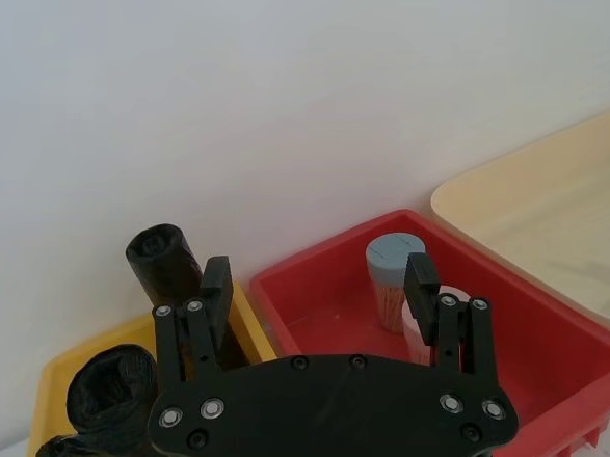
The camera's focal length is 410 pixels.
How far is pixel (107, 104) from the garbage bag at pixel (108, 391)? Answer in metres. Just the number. 0.210
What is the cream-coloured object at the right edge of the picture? A plastic bin or tray
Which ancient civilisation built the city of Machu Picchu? The Inca
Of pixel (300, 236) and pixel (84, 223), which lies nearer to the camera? pixel (84, 223)
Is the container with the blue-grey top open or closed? Closed
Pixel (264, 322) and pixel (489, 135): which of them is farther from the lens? pixel (489, 135)
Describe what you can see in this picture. A black two-fingered gripper reaches in from the bottom of the view, over some coloured bins set against a plain pale wall. The yellow bin on the left has rolls of black plastic in it, and the red bin in the middle has two small containers, one with a blue-grey lid and one with a pink lid. Part of an empty-looking cream bin shows on the right.
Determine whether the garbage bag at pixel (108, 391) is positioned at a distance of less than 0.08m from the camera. no
